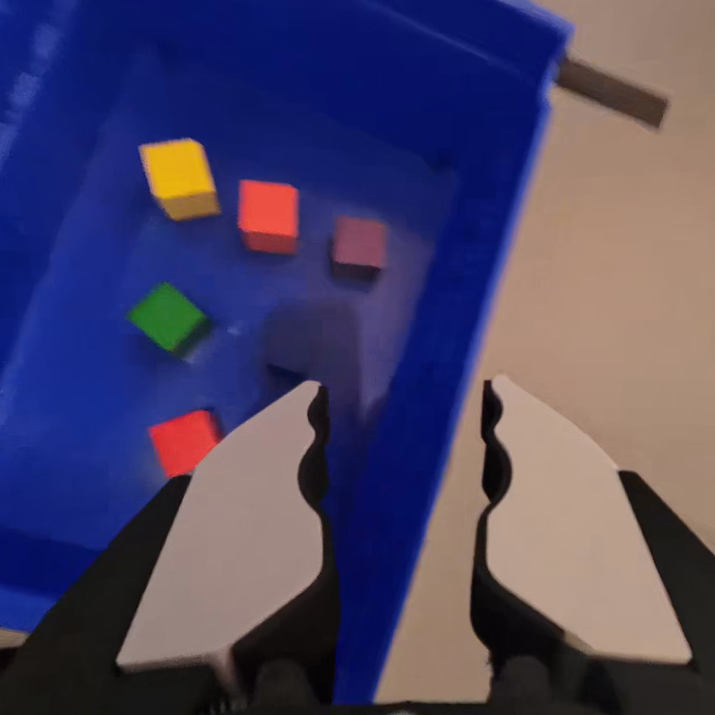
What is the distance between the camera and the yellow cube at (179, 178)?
Its depth is about 0.250 m.
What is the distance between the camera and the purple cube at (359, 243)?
Its depth is about 0.253 m.
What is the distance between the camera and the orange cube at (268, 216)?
Its depth is about 0.251 m.
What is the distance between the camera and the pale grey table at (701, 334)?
Its depth is about 0.291 m.
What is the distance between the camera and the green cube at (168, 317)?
Its depth is about 0.238 m.
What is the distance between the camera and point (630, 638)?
Its depth is about 0.056 m.
